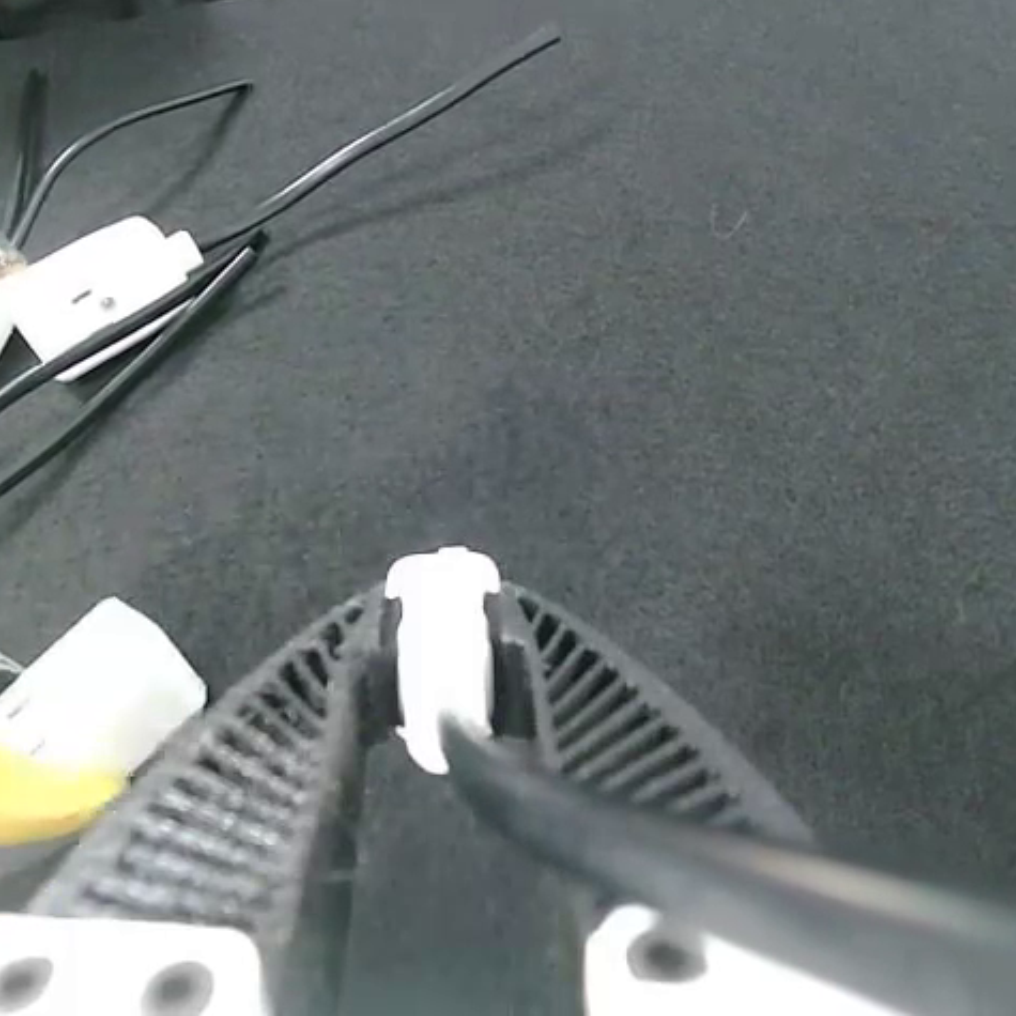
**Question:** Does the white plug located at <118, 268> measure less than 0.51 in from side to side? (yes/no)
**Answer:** no

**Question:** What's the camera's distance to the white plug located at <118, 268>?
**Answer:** Approximately 11.0 in.

